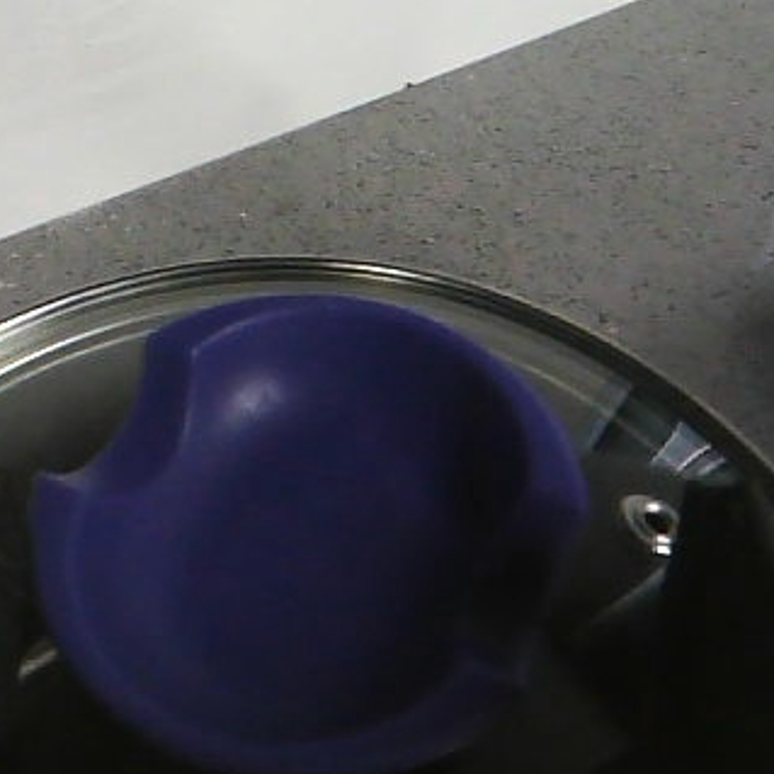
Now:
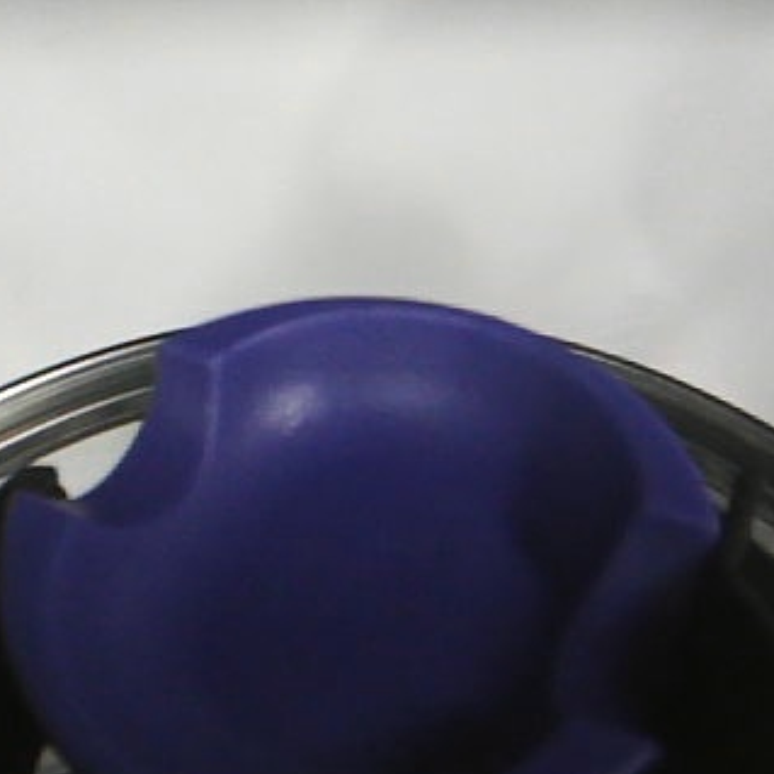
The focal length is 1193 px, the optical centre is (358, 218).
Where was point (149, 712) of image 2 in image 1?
on the gripper
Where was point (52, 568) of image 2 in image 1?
on the gripper
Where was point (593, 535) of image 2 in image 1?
on the gripper
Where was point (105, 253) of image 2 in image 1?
out of view
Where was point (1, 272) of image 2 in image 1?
out of view
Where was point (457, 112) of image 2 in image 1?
out of view
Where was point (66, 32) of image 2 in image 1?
out of view
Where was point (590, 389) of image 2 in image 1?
on the gripper
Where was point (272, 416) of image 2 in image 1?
moved
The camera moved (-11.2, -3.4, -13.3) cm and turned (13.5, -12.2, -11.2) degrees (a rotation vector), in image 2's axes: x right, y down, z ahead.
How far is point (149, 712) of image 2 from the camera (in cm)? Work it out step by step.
Same point in image 1: it moves with the camera, so can't triangulate
Estimated depth ≈ 9.0 cm
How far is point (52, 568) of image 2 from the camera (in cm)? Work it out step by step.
Same point in image 1: it moves with the camera, so can't triangulate
Estimated depth ≈ 9.3 cm
